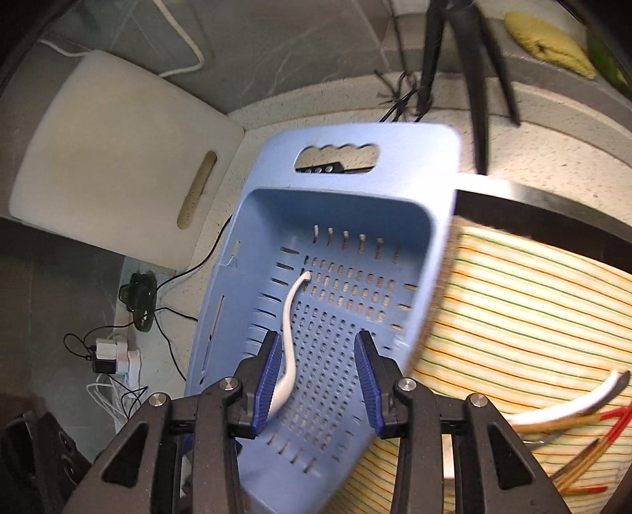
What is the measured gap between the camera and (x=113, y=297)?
474 millimetres

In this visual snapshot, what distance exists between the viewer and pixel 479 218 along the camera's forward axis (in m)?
0.18

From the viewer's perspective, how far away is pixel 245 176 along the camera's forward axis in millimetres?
350

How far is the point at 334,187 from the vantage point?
0.529 ft

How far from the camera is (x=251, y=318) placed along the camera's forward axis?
0.832 feet

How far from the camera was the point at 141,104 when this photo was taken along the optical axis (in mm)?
226

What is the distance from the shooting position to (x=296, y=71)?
0.23 m

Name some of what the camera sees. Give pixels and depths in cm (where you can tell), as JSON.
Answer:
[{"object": "white utensil", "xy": [288, 316], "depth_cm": 23.4}, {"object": "plug adapter", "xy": [115, 356], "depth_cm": 40.6}, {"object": "basket", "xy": [415, 146], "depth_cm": 13.4}, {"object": "striped cloth", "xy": [514, 301], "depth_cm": 12.8}, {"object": "white cutting board", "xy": [111, 166]}]

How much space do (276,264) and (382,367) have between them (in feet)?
0.63

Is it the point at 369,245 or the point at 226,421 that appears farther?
the point at 369,245

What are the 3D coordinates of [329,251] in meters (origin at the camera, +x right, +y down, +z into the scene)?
(0.012, -0.023, 0.240)

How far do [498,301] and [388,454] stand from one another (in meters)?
0.14

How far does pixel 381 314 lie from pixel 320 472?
17.3 centimetres

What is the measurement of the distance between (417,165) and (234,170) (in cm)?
33.1

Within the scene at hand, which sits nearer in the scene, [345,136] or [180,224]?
[345,136]

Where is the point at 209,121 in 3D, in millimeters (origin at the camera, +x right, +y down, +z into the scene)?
(-182, -258, 325)

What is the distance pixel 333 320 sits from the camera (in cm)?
22.4

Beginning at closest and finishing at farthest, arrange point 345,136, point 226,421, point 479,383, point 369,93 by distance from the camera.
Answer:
point 226,421 → point 479,383 → point 345,136 → point 369,93
